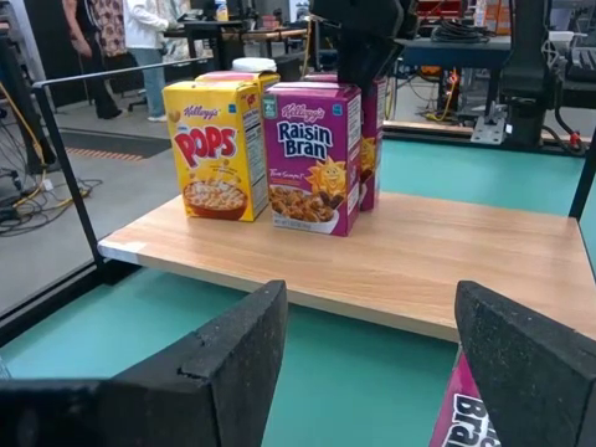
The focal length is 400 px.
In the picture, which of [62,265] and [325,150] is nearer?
[325,150]

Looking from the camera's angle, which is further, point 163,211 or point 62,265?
point 62,265

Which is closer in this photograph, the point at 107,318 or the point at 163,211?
the point at 107,318

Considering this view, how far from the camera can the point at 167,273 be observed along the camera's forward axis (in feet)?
1.317

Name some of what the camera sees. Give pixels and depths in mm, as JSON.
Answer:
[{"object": "pink box", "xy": [471, 416], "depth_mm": 103}]

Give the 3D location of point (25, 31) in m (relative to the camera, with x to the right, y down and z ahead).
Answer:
(-2.502, -1.772, 3.956)

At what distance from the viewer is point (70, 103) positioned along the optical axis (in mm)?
4807

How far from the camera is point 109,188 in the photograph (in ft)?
8.934

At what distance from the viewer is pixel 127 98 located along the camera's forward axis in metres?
4.330

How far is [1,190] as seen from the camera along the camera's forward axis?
278.7 centimetres

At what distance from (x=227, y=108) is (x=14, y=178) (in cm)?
299.1

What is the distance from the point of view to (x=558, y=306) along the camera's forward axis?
25.7 centimetres

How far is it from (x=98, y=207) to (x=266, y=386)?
2.642 metres

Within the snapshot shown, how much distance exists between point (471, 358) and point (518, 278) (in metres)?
0.230

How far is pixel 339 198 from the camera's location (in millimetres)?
339

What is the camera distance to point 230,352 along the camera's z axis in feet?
0.222

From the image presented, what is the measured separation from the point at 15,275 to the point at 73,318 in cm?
190.6

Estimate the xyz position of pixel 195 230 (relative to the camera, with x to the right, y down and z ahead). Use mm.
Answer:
(-94, 7, 386)
